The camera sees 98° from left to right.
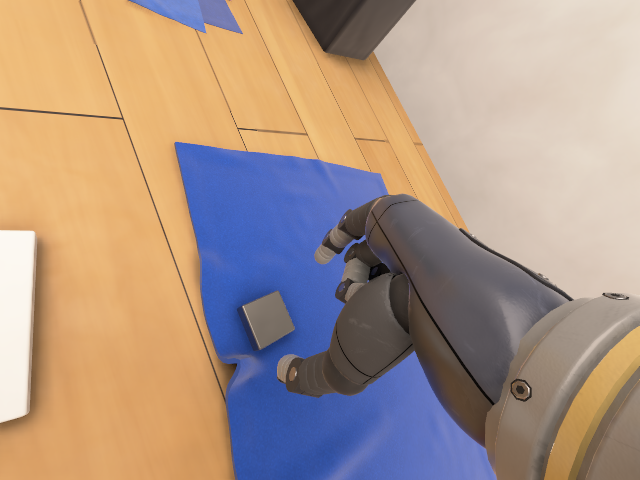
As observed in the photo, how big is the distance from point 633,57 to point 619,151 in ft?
1.007

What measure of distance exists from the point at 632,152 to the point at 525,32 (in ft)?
2.005

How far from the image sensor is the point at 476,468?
0.397 m

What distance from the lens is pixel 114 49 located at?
0.306m

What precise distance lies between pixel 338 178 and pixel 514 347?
0.419m

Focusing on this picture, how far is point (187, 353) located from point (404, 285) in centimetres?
21.8

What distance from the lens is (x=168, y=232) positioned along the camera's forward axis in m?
0.267

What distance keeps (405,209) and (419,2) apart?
175.3cm

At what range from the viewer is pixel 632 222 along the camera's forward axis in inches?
40.21

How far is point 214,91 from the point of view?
0.373 metres

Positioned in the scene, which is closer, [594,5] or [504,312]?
[504,312]

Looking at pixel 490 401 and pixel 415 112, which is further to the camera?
pixel 415 112

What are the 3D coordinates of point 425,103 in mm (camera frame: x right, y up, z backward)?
(547, 707, -1436)

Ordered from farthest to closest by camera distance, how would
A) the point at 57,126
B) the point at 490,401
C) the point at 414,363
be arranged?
the point at 414,363 → the point at 57,126 → the point at 490,401

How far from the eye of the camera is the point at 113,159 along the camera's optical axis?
0.262 meters

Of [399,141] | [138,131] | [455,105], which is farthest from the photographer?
[455,105]

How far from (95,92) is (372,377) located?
1.171 feet

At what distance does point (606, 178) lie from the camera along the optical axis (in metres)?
1.044

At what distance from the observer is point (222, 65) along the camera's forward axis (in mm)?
401

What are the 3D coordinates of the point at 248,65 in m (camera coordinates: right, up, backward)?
(-0.113, 0.275, -0.438)

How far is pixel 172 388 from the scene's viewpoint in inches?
8.77

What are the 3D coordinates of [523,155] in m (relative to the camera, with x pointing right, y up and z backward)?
(0.882, 0.366, -1.202)
